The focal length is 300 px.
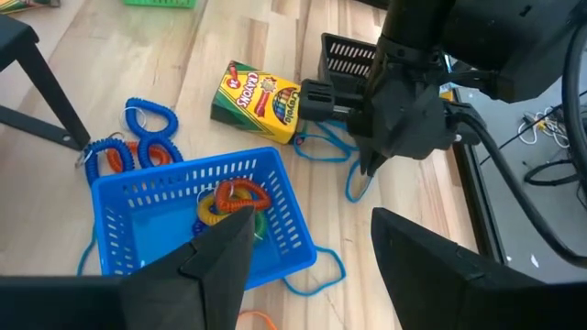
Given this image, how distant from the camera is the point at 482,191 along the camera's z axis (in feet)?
1.287

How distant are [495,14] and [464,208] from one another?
0.933 feet

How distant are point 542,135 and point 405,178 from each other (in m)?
2.238

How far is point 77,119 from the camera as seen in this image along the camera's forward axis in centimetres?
25.4

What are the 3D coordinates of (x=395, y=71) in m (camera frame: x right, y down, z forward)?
(0.086, -0.079, 0.244)

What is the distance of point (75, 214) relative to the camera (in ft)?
0.850

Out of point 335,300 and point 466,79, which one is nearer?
point 466,79

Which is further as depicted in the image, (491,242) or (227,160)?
(491,242)

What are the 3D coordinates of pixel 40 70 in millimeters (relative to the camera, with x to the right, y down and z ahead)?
(-168, -65, 198)

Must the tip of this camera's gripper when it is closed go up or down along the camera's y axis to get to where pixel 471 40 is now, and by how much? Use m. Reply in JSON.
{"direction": "up", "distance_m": 0.100}

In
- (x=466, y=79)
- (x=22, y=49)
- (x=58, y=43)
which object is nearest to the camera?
(x=22, y=49)

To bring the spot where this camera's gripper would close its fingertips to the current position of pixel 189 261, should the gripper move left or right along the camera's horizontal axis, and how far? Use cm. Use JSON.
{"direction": "left", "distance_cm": 3.3}

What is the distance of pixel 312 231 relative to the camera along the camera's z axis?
0.317 metres

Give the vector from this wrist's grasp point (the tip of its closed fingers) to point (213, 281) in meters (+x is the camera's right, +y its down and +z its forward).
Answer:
(-0.027, 0.007, -0.044)

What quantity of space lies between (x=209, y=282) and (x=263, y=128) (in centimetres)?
28.5

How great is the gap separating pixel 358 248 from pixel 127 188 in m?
0.234

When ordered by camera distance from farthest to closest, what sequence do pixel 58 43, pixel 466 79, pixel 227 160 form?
pixel 58 43
pixel 227 160
pixel 466 79

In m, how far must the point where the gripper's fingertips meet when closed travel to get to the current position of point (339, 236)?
0.226

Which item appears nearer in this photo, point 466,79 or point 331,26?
point 466,79

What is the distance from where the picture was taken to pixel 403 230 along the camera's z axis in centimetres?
8.3

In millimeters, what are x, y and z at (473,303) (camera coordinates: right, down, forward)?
(35, 26, 56)

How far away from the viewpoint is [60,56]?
1.059ft

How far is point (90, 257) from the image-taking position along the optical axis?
248mm

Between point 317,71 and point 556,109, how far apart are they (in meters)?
2.447

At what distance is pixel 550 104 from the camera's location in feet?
7.198

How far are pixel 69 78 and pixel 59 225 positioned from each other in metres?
0.162

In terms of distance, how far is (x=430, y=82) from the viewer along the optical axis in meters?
0.243
